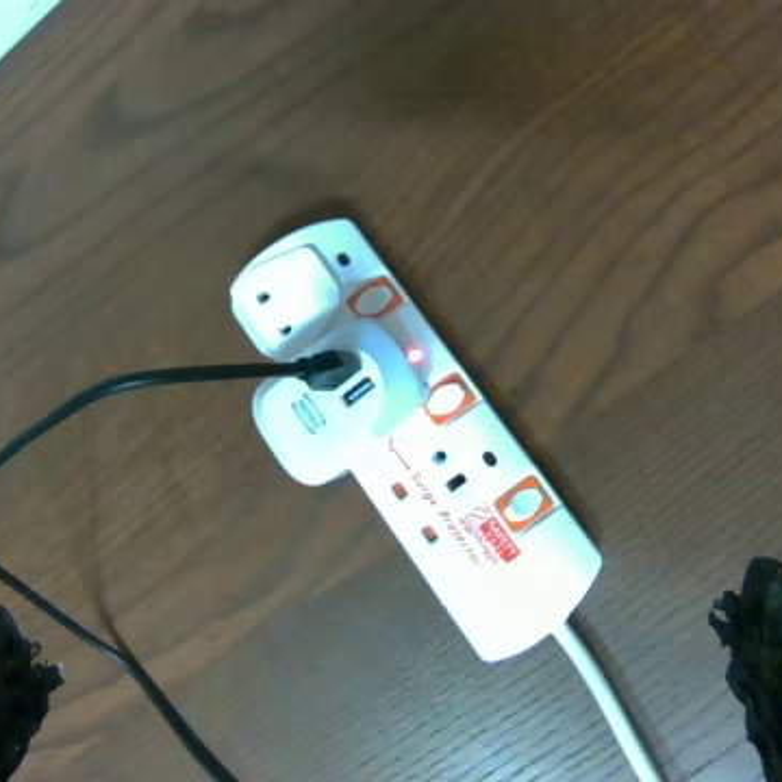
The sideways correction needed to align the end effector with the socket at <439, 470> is 3.5 cm right.
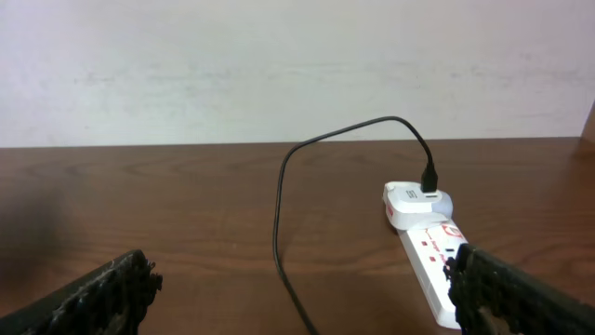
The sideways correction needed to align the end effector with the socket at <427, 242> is 14.0 cm right.
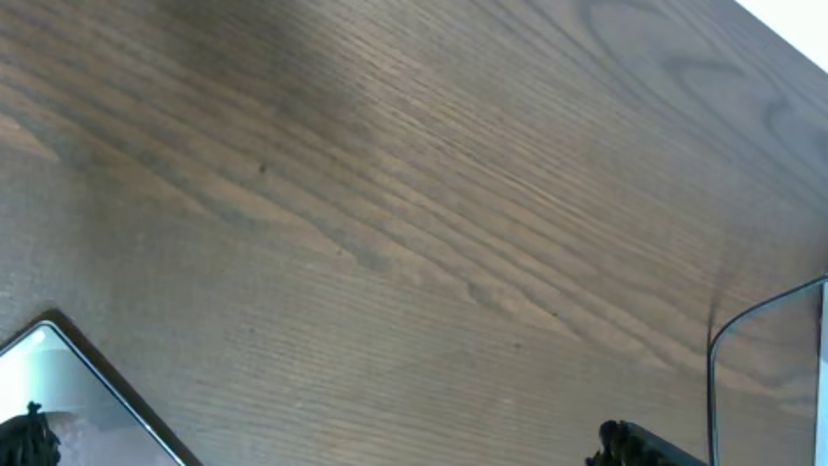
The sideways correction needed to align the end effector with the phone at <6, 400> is 14.1 cm left.
